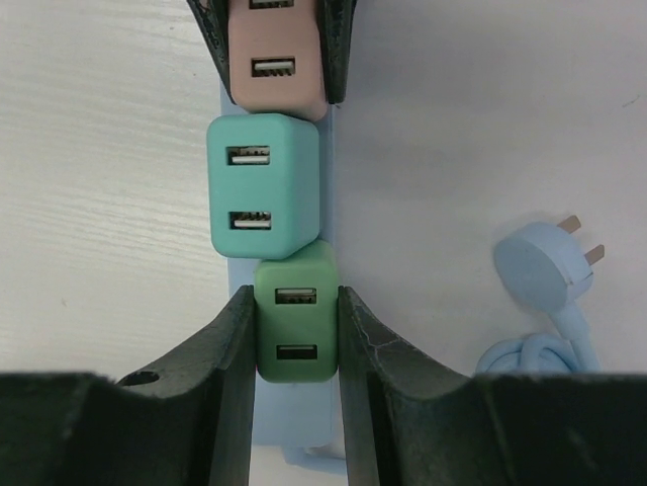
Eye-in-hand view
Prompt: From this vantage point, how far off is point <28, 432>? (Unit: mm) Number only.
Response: 31

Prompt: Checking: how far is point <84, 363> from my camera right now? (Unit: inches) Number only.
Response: 8.4

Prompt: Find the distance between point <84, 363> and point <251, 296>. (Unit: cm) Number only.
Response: 13.8

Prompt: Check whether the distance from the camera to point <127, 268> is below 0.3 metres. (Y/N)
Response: Y

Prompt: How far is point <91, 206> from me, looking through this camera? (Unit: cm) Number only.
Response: 20.1

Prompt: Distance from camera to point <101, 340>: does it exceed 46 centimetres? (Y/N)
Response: N

